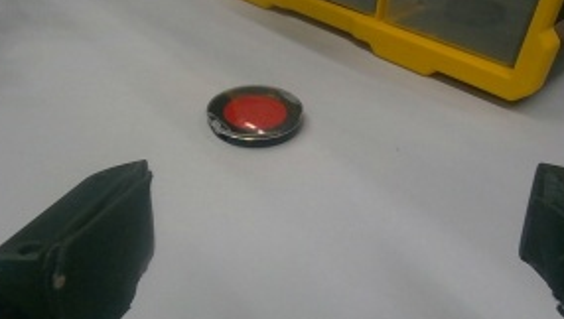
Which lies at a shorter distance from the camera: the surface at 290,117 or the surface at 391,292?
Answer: The surface at 391,292.
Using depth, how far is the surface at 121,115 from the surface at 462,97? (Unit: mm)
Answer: 239 millimeters.
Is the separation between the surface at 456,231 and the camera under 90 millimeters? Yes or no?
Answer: No.
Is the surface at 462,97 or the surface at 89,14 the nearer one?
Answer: The surface at 462,97.
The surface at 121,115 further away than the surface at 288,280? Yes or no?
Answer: Yes.
